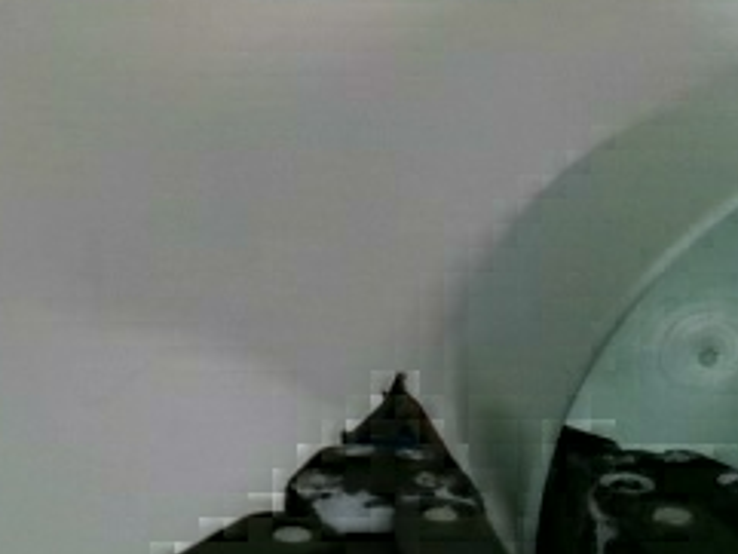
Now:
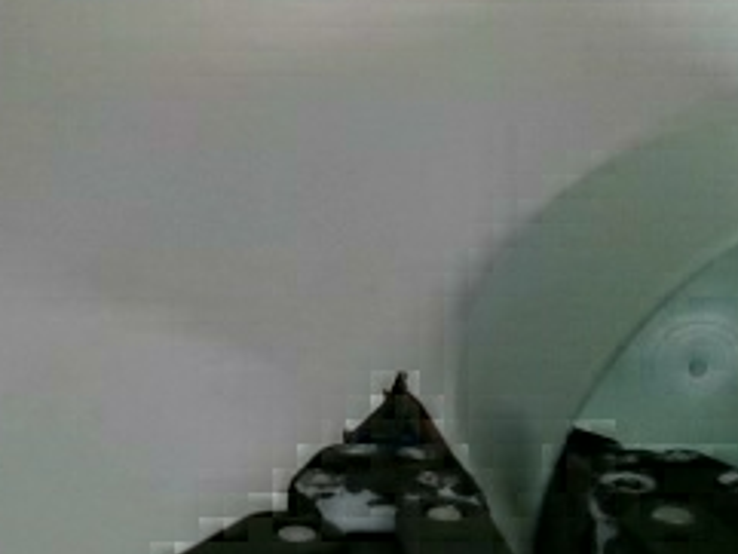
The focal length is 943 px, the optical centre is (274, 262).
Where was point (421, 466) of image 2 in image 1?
on the gripper
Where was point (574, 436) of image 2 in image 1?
on the gripper
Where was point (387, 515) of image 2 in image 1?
on the gripper
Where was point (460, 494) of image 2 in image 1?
on the gripper
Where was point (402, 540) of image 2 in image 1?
on the gripper
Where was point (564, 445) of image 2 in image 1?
on the gripper
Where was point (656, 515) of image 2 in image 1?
on the gripper
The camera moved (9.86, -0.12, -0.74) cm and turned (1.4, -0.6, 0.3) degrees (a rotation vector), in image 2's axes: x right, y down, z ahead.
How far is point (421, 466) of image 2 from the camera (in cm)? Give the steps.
In image 1: it moves with the camera, so can't triangulate
Depth: about 13.2 cm
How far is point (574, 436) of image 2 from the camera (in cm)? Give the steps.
In image 1: it moves with the camera, so can't triangulate
Depth: about 14.6 cm
